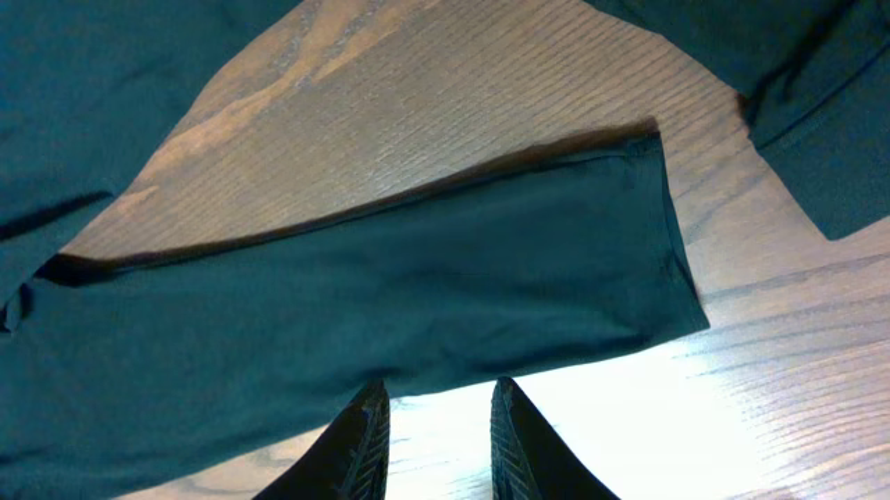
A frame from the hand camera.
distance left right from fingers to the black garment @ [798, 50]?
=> right by 0.156m
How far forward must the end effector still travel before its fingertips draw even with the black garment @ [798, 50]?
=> 0.144m
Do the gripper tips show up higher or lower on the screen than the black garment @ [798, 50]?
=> lower
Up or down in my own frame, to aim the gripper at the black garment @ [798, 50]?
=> up
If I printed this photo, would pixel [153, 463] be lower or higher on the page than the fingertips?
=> lower
